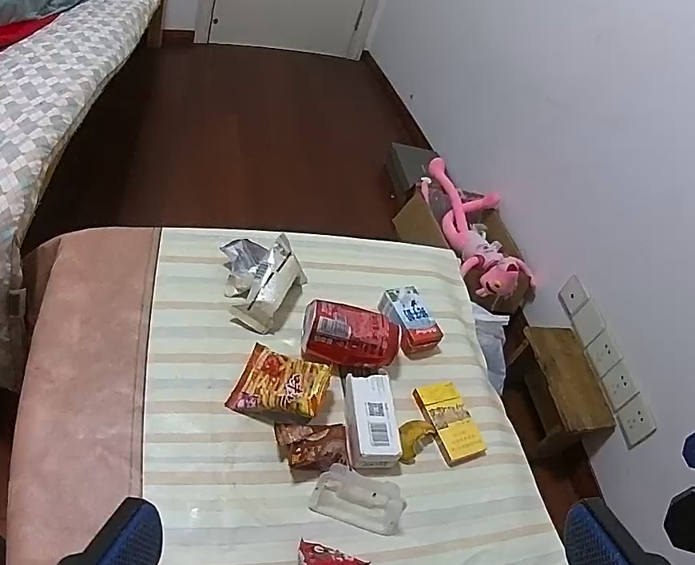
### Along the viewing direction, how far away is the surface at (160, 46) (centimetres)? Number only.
225.3

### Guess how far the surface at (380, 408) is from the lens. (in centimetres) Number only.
52.8

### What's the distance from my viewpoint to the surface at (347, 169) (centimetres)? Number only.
180.6

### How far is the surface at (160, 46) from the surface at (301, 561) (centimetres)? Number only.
258.1

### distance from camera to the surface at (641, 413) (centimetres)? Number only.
92.2

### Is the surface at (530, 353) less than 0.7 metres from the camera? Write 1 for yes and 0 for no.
0

